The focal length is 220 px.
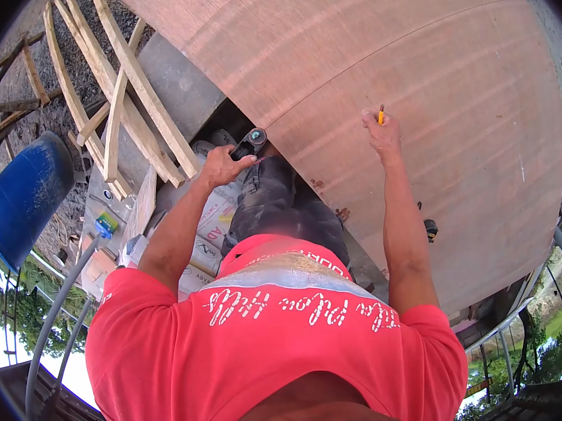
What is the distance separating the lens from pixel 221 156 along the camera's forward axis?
17.47 inches

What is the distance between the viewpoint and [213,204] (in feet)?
2.38

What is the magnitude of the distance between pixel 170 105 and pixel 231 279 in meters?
0.59

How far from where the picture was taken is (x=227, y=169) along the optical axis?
0.44 metres

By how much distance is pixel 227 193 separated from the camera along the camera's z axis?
719 millimetres

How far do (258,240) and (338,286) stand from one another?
0.25 metres

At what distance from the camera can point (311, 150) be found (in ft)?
1.83

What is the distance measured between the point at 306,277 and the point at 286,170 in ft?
1.70

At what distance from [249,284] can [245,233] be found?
28.1 cm

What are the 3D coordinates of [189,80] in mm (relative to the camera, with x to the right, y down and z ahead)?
(-271, -383, 513)

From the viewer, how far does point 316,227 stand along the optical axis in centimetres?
53.3

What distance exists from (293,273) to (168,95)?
0.63m

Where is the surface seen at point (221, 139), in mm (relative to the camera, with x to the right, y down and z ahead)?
(-266, -315, 903)

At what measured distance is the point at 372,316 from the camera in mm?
195

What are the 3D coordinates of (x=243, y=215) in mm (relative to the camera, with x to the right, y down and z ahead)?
(-98, 13, 555)

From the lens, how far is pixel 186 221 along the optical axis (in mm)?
371

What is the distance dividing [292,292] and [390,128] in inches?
13.58

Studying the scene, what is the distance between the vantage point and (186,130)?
61.0 centimetres
